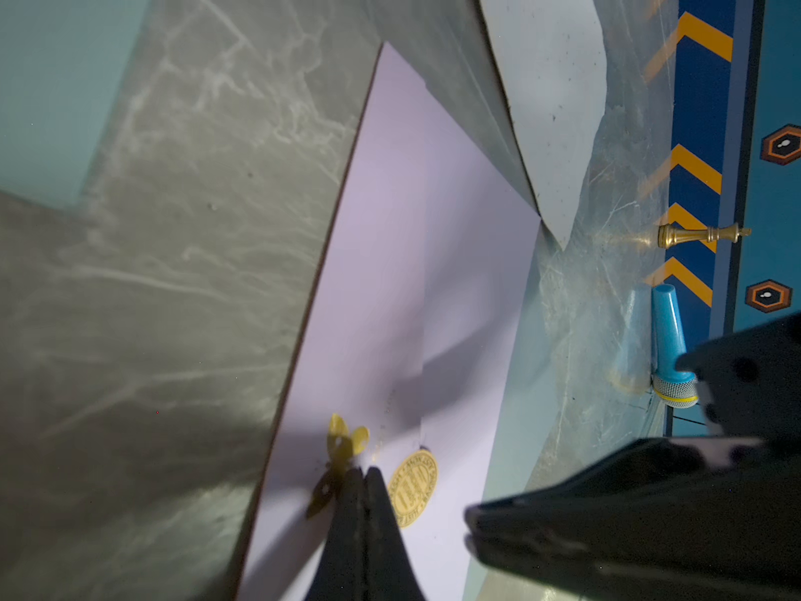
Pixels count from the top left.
In the photo, the white sheet at x=557, y=103 is found to the right of the gripper.
In the photo, the round gold seal at x=412, y=489 is found to the right of the gripper.
In the photo, the pale blue-grey sheet at x=515, y=375 is found to the right of the gripper.
My fingers reach the gold butterfly at x=342, y=441 once I move 0.7 cm left, 1.2 cm up and 0.3 cm forward.
The remaining forward travel before the fingers are even with the pale blue-grey sheet at x=515, y=375 is 7.0 cm.
Measured along the approach axis, the fingertips are short of the round gold seal at x=412, y=489 by 1.4 cm.
In image space, the end effector points at the white sheet at x=557, y=103 after moving up.
In this image, the depth of the white sheet at x=557, y=103 is roughly 18.1 cm.
